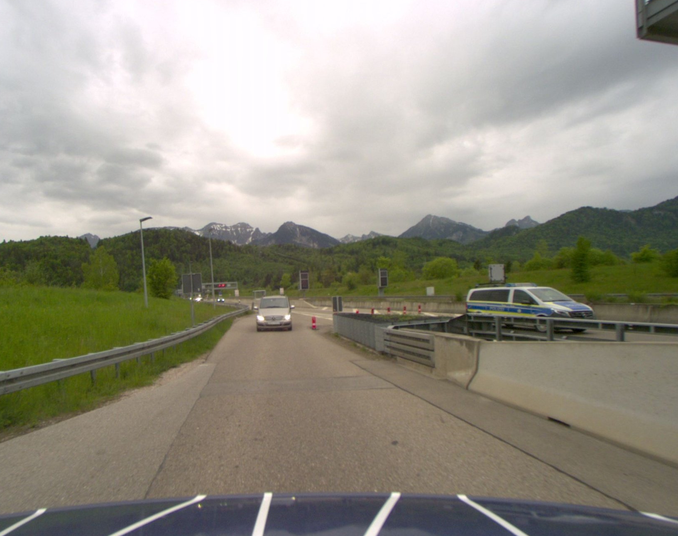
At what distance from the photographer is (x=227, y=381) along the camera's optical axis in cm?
773

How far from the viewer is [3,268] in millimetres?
28461

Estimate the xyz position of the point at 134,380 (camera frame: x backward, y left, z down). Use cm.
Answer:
(-727, 441, 239)

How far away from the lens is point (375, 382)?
7690mm

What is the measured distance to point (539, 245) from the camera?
242ft

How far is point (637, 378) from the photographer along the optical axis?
13.9 feet

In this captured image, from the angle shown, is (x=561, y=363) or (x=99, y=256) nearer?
(x=561, y=363)

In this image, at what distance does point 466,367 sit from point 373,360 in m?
4.08

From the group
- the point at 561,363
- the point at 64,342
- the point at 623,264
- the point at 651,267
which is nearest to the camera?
the point at 561,363

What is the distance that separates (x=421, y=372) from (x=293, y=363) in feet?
11.0

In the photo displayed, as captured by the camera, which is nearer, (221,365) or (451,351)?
(451,351)

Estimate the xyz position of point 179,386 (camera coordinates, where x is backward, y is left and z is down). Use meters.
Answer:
(-7.24, 3.35, 2.46)

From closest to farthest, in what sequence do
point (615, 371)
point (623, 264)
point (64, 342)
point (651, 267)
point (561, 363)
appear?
1. point (615, 371)
2. point (561, 363)
3. point (64, 342)
4. point (651, 267)
5. point (623, 264)

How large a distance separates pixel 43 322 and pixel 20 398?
7077mm

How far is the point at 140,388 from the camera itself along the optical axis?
22.4ft

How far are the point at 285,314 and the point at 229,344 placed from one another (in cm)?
571

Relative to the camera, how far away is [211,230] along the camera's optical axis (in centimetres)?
4662

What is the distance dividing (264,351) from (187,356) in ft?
8.43

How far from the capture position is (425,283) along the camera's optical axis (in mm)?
75089

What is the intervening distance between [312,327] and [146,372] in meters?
12.2

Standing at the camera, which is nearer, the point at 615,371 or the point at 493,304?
the point at 615,371

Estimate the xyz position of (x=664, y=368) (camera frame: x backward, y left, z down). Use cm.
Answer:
(-406, -292, 96)

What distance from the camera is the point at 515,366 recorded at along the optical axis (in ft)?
18.9
